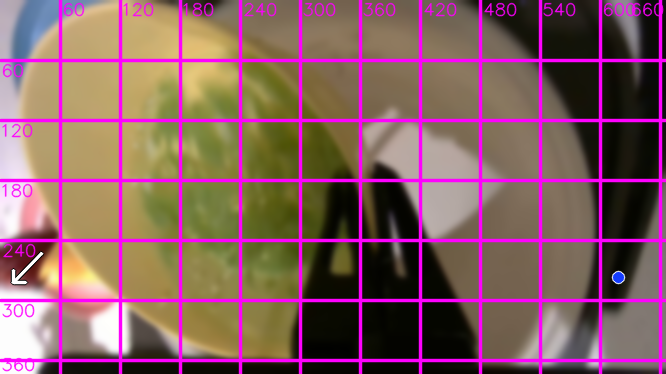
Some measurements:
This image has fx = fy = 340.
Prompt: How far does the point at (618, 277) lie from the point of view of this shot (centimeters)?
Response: 26.4 centimeters from the camera.

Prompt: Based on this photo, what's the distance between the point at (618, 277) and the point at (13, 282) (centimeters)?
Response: It's about 61.0 centimeters.

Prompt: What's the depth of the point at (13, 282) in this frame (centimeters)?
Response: 38.2 centimeters, roughly.

